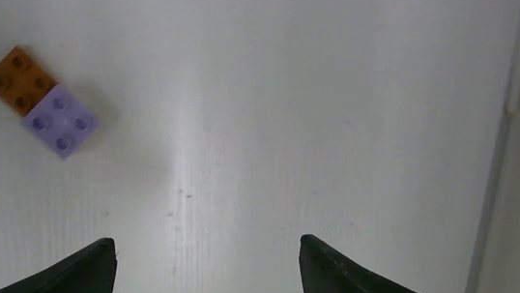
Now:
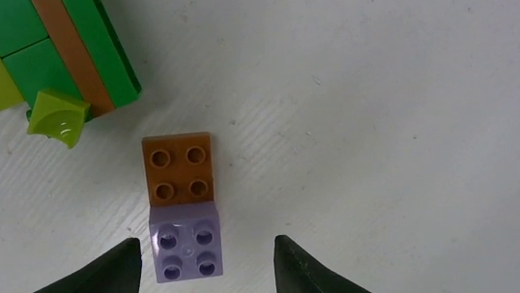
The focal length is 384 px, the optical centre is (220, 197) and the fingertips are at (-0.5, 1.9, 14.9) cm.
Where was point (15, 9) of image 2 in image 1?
out of view
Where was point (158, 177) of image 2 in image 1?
[10, 95]
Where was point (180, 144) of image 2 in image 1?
[4, 64]
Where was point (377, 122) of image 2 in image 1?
out of view
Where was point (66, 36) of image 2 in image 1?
out of view
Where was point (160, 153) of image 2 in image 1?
out of view
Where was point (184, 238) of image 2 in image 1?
[54, 117]
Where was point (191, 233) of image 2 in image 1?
[56, 110]
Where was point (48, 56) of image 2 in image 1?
out of view
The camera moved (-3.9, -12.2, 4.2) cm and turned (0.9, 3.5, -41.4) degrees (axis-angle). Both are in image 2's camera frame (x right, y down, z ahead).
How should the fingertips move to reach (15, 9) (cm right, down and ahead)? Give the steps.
Same point in image 1: out of view, so can't triangulate
Depth ≈ 13.0 cm
Right of the camera = (x - centre x) · depth / focal length = (15 - 220) · 13.0 / 384 = -6.9 cm
Down from the camera = (y - centre y) · depth / focal length = (9 - 197) · 13.0 / 384 = -6.4 cm
Offset = (right, down, depth) - fingertips = (-6.9, -6.4, 13.0) - (-0.5, 1.9, 14.9) = (-6.4, -8.3, -1.9) cm
Would the fingertips close on that exact spot? no
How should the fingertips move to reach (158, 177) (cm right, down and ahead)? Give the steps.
Same point in image 1: (10, 95)
Lens distortion: small
With the camera's turn undone = (10, 95) rotated by (-0.9, -3.5, 41.4) degrees = (104, -25)
Disparity in y = -25 - 177 = -202 px
Pixels from centre = -25 - 197 = -222 px
Depth = (focal length · move down - pixels from centre · move ahead) / disparity = (384 · (-12.2) - (-222) · 4.2) / (-202) = (-4684.8 - (-932.4)) / (-202) = -3752.4 / (-202) = 18.6 cm
Right of the camera = (x - centre x) · depth / focal length = (158 - 220) · 18.6 / 384 = -3.0 cm
Down from the camera = (y - centre y) · depth / focal length = (177 - 197) · 18.6 / 384 = -1.0 cm
Offset = (right, down, depth) - fingertips = (-3.0, -1.0, 18.6) - (-0.5, 1.9, 14.9) = (-2.5, -2.9, 3.7) cm
Would the fingertips close on that exact spot? no
